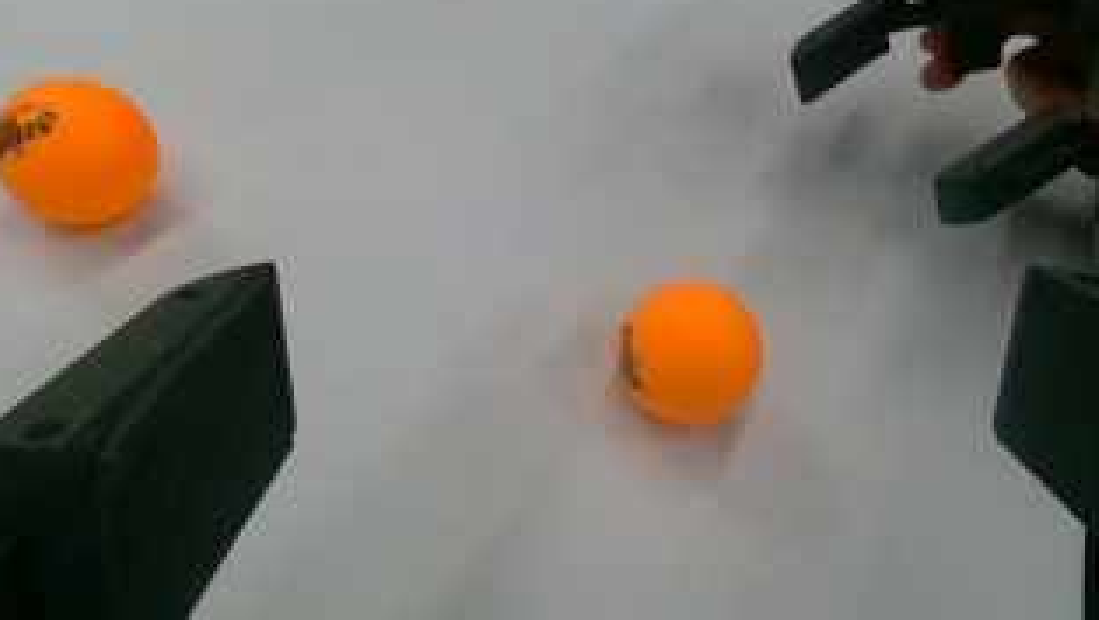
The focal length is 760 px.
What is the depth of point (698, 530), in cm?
20.0
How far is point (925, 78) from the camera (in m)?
0.290
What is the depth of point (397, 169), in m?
0.261
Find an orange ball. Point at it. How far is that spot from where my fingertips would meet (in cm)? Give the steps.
Where the fingertips would meet: at (632, 327), depth ≈ 11.2 cm
Orange ball: at (75, 152), depth ≈ 19.4 cm
Forward = object depth - fingertip depth = 19.4 - 11.2 = 8.2 cm
Right of the fingertips ≈ -13.6 cm
Down from the fingertips ≈ -4.0 cm
Distance = sqrt(forward^2 + right^2 + down^2) = sqrt(8.2^2 + (-13.6)^2 + (-4.0)^2) = 16.4 cm
